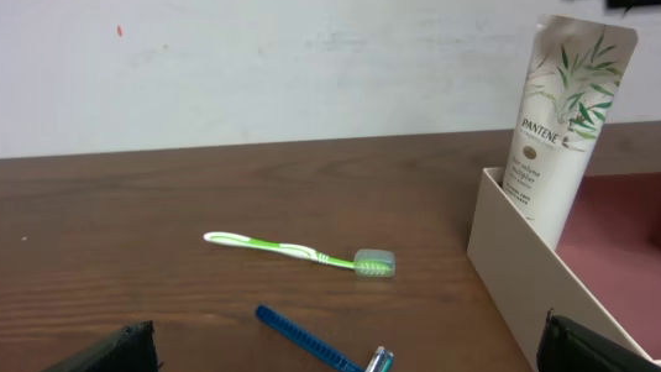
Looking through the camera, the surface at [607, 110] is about 24 centimetres away.
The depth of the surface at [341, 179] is 51 centimetres.
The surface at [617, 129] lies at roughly 64 centimetres from the camera.
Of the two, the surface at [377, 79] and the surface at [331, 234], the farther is the surface at [377, 79].
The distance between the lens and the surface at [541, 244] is 25 centimetres.
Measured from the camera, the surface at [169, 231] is 42 centimetres away.
